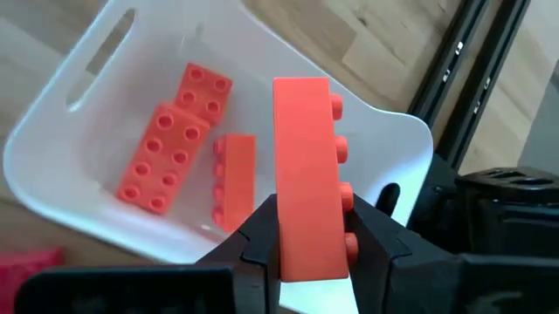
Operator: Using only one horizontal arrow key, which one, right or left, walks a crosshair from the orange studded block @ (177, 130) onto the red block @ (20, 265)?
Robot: left
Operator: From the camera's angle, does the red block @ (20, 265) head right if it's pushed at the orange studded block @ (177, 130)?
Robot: yes
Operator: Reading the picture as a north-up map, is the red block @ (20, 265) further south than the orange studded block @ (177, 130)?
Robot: yes
